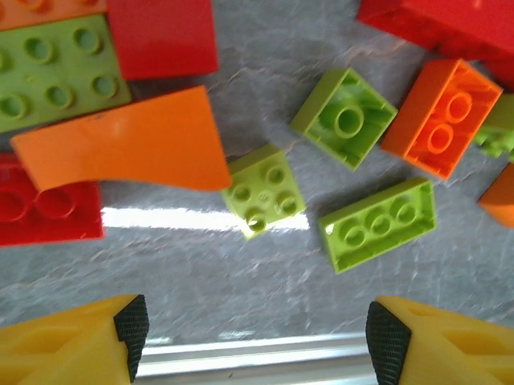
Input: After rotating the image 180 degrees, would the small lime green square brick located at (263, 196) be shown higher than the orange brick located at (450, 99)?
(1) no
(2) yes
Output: (2) yes
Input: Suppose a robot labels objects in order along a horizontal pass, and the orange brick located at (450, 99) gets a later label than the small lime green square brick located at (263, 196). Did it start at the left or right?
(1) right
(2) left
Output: (2) left
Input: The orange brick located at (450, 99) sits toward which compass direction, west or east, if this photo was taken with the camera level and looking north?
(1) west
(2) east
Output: (2) east
